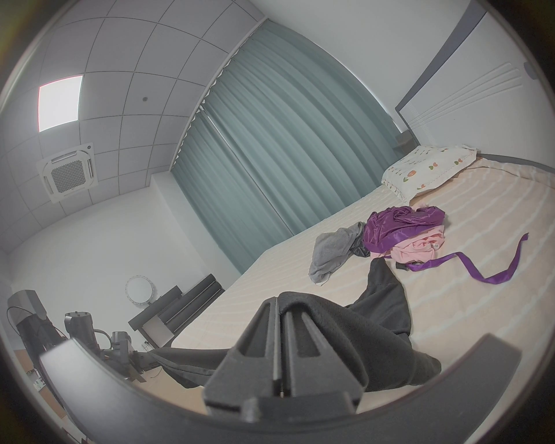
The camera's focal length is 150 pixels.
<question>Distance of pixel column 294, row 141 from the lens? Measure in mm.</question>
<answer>About 1543 mm</answer>
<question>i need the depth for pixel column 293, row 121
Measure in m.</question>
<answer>About 1.451 m</answer>
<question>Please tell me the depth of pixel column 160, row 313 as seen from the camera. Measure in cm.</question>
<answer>About 171.0 cm</answer>
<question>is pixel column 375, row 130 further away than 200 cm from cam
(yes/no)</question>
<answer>No</answer>
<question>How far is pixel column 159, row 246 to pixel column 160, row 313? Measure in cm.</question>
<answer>About 124.5 cm</answer>
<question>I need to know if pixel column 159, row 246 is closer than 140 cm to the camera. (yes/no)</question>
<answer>No</answer>
